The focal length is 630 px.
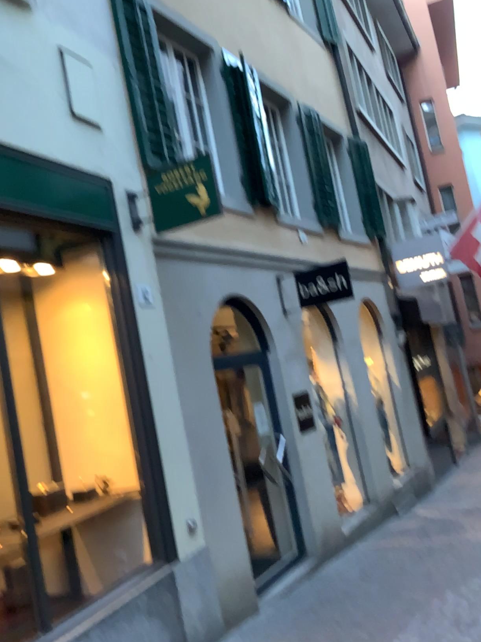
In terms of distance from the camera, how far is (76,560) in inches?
175

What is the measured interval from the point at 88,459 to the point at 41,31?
2903 millimetres

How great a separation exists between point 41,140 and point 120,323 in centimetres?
132

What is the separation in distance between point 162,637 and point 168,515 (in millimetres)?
735

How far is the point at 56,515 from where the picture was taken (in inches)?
154

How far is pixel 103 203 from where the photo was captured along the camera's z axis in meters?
4.34

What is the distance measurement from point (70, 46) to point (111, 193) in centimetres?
105

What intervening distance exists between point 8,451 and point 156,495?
1.29 metres

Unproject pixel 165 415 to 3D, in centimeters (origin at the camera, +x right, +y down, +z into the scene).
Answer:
(-54, 68, 453)

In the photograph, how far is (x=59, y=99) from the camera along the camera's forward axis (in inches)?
162

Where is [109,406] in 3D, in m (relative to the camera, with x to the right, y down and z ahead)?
(-0.92, 0.60, 4.42)

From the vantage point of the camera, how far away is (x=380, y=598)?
4594 mm

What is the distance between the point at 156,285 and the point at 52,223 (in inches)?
42.3

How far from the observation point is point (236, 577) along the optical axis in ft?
15.9

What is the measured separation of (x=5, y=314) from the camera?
465 centimetres

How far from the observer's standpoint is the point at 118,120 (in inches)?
184

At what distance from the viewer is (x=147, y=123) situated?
15.3 ft

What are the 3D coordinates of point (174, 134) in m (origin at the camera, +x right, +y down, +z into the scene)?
(-0.50, -1.39, 4.69)
